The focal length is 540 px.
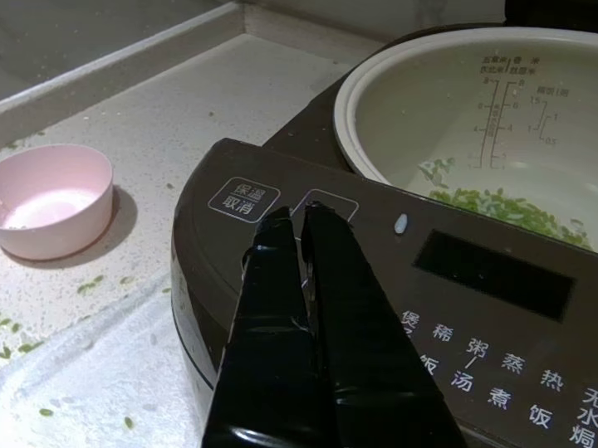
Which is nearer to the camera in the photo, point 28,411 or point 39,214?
point 28,411

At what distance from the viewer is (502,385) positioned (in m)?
0.130

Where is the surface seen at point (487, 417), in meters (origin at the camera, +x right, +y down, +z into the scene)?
(0.043, 0.045, 0.124)

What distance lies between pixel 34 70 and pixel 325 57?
14.16 inches

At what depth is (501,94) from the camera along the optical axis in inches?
15.14

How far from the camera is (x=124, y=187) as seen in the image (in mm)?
505

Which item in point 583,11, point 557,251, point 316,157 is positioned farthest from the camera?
point 583,11

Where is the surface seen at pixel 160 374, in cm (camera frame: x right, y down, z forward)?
(-9.1, 9.9, 34.2)

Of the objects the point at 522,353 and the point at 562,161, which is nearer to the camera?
the point at 522,353

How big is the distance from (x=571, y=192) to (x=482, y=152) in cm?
6.8

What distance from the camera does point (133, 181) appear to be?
20.19 inches

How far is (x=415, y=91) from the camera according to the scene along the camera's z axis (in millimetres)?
356

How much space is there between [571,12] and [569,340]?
0.301m

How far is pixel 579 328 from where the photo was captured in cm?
14.0

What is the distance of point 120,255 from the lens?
0.435 m

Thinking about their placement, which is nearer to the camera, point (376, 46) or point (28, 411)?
point (28, 411)

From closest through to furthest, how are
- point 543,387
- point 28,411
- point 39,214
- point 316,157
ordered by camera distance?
point 543,387 → point 316,157 → point 28,411 → point 39,214

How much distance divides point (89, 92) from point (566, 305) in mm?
590

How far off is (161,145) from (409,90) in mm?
302

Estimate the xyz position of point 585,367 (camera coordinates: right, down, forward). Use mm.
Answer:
(68, 35, 132)

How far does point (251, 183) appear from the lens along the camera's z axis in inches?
7.42

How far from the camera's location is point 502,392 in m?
0.129

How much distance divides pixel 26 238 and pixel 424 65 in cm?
31.2
